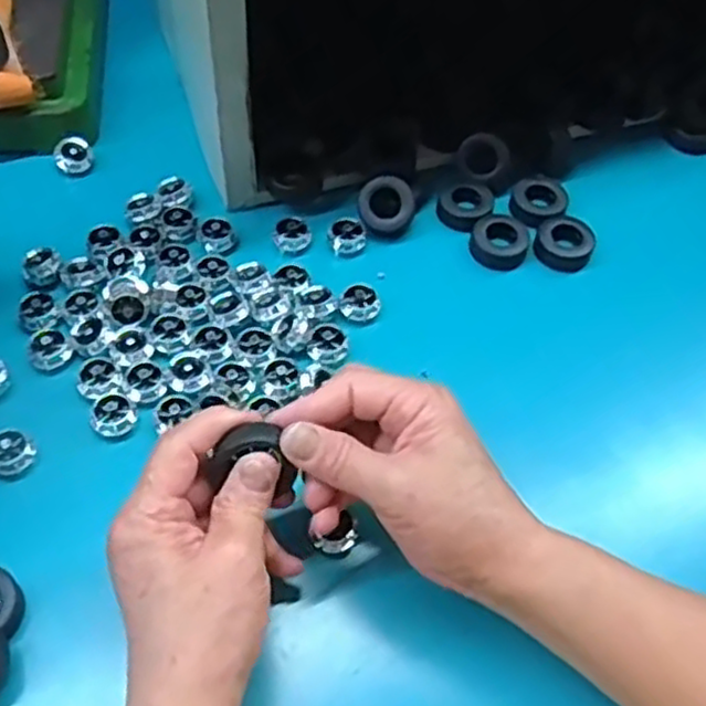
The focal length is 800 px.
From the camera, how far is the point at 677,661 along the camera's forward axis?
326 mm

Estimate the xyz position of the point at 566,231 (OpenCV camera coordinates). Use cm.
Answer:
(14.1, -8.1, 53.7)

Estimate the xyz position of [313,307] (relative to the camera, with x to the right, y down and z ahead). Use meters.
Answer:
(-0.024, -0.027, 0.482)

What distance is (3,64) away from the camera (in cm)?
52.7

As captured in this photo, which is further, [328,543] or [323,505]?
[328,543]

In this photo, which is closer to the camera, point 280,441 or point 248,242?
point 280,441

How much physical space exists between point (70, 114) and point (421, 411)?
1.189 ft

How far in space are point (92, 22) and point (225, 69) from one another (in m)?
0.223

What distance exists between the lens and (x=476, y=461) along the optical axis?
34.9 cm

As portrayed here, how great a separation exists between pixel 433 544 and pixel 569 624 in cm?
6.5

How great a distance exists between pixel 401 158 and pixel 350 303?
129mm

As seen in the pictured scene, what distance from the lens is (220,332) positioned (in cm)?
46.8

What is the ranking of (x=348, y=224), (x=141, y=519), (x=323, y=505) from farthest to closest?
(x=348, y=224), (x=323, y=505), (x=141, y=519)

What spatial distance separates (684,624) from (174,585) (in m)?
0.206

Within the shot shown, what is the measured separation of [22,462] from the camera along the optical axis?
0.416 m

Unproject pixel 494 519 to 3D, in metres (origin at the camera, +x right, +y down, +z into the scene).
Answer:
(0.059, 0.070, 0.339)

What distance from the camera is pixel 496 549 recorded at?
1.112ft

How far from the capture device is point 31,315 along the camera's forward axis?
0.470m

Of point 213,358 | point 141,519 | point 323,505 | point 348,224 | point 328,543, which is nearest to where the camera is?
point 141,519

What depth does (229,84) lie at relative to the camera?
1.523ft

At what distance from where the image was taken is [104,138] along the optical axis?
583 millimetres

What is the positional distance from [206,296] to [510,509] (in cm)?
23.3

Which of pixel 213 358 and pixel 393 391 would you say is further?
pixel 213 358
